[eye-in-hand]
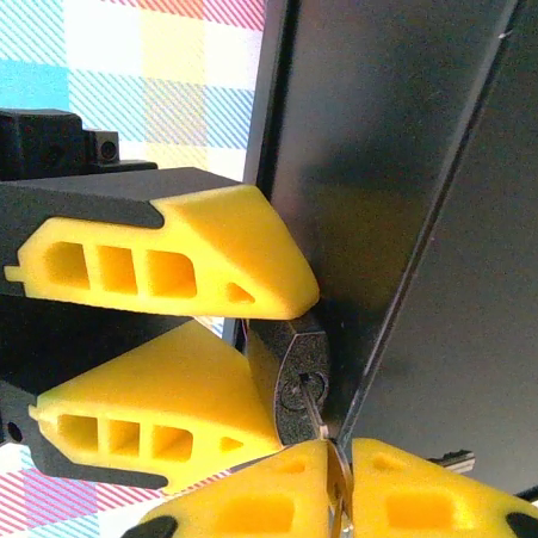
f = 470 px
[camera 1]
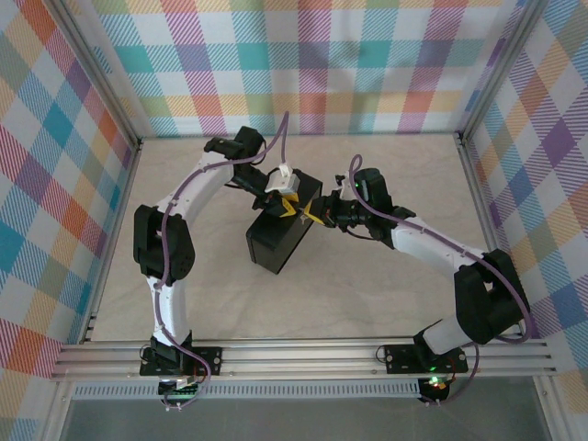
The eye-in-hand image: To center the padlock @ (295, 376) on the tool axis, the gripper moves 0.4 inches to the left and 0.2 inches up.
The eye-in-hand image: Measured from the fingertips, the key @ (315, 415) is 0.7 inches away.
